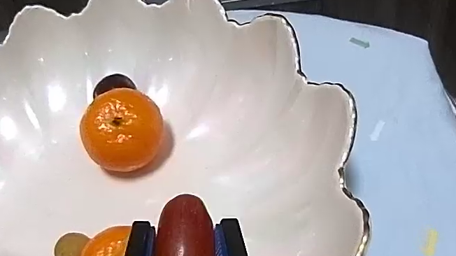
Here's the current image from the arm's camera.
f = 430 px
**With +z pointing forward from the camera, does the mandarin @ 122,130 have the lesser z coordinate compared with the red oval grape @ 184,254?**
no

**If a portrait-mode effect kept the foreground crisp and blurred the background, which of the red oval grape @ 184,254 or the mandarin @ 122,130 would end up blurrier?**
the mandarin

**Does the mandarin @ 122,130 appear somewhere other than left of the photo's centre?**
no

